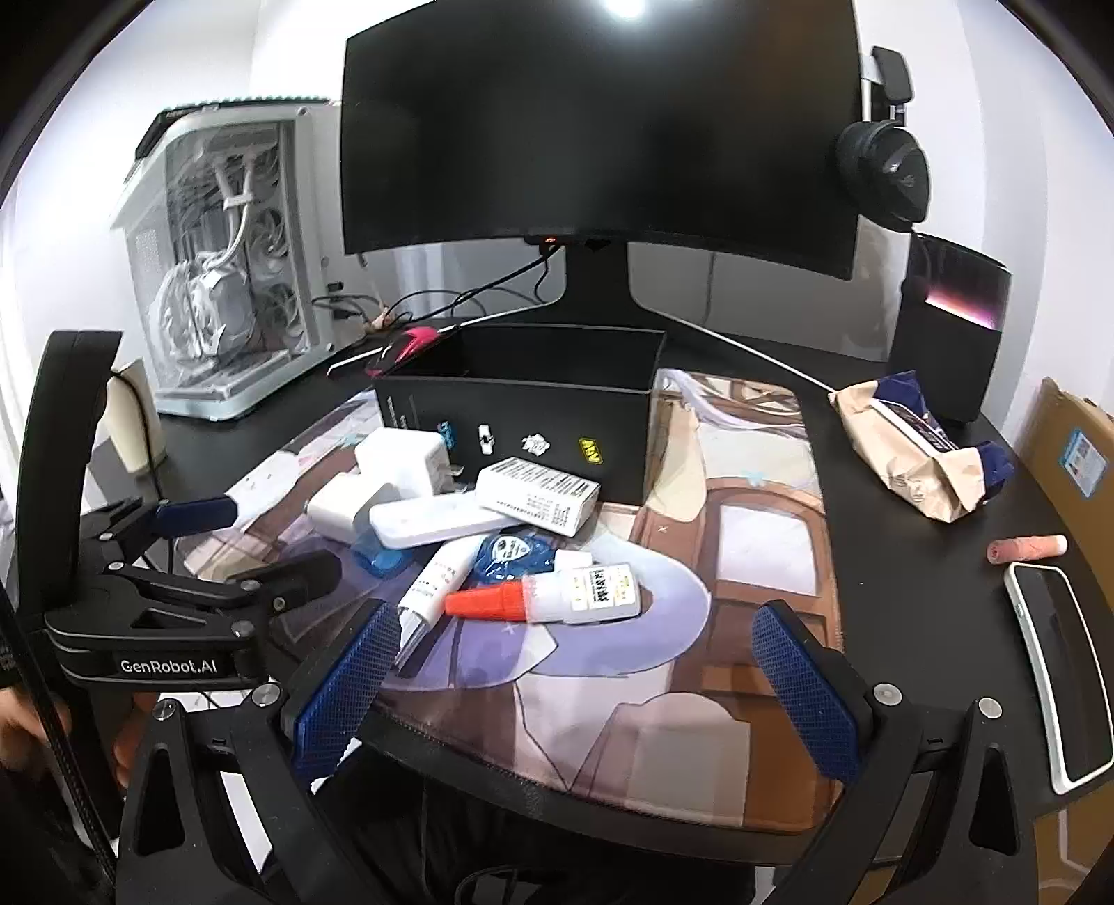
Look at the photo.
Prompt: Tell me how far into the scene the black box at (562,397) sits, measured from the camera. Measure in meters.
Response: 0.220 m.

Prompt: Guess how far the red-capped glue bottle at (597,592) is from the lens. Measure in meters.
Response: 0.177 m.

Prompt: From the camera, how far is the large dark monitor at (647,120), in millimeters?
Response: 287 mm.

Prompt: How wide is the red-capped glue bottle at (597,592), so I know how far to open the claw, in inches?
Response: 0.8 in.

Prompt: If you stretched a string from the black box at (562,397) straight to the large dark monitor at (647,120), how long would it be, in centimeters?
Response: 31.0 cm.

